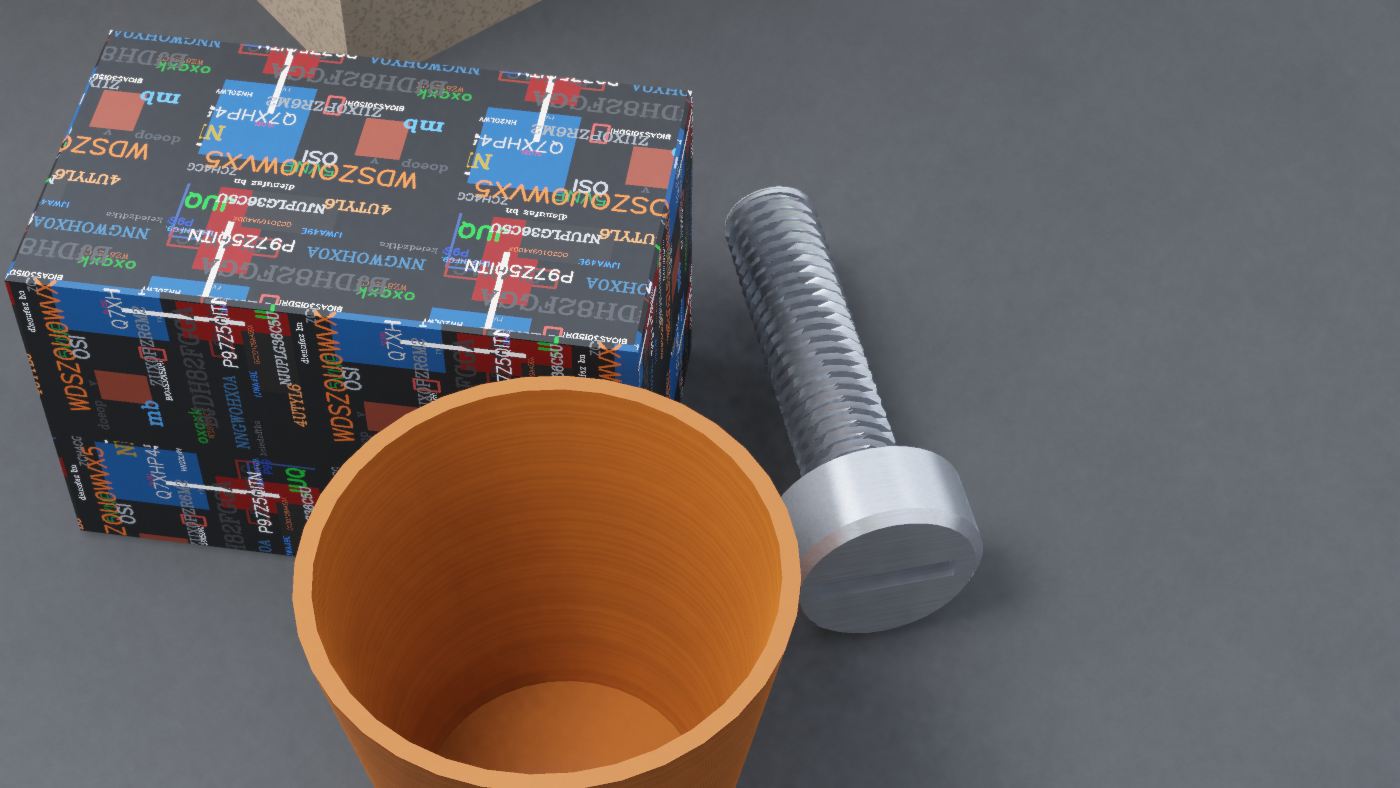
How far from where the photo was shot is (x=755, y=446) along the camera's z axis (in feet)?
1.712

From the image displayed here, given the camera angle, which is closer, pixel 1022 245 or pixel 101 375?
pixel 101 375

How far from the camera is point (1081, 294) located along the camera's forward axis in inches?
21.60

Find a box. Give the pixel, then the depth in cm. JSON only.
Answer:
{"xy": [331, 267], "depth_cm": 45.0}

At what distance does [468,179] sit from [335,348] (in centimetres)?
4.0

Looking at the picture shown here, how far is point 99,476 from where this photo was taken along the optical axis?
0.491 metres

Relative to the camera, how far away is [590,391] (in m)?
0.433

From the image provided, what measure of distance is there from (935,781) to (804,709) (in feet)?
0.093

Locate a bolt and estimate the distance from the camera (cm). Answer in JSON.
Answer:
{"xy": [855, 483], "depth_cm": 46.9}

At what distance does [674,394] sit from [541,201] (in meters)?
0.067

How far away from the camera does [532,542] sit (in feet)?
1.497

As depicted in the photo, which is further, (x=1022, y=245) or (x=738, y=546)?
(x=1022, y=245)

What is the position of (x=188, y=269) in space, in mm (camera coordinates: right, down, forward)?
(-90, -22, 450)

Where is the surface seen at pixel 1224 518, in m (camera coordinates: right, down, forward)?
(0.105, 0.025, 0.511)

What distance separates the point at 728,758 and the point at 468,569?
0.231 ft

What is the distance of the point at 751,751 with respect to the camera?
0.476 m

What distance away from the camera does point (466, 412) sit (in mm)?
432

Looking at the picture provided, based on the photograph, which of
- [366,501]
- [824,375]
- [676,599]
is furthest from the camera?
[824,375]

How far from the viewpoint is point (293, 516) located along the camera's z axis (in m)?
0.492
